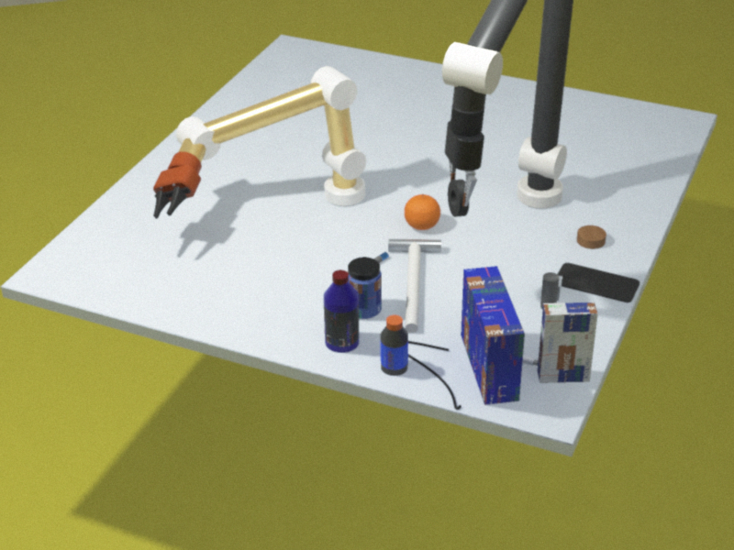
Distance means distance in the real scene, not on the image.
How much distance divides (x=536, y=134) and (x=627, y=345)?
1.01 meters

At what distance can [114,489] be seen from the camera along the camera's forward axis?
3108 mm

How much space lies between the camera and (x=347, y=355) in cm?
239.8

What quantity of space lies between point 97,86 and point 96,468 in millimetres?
2058

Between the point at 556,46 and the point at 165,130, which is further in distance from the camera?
the point at 165,130

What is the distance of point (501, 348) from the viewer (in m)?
2.21

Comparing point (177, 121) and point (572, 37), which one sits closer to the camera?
point (177, 121)

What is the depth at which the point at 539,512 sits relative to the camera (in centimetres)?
303.0

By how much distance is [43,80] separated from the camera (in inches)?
191.19

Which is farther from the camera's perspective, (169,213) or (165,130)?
(165,130)

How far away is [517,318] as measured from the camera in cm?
222.9

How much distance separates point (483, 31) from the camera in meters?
2.25

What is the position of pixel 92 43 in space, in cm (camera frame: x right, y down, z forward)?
(-109.7, -92.5, 510.9)

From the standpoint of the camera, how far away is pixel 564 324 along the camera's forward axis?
2.25 metres

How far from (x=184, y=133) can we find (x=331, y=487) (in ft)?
3.15

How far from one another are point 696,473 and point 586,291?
827 mm

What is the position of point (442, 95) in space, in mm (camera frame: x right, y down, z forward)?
(191, -452, 3225)
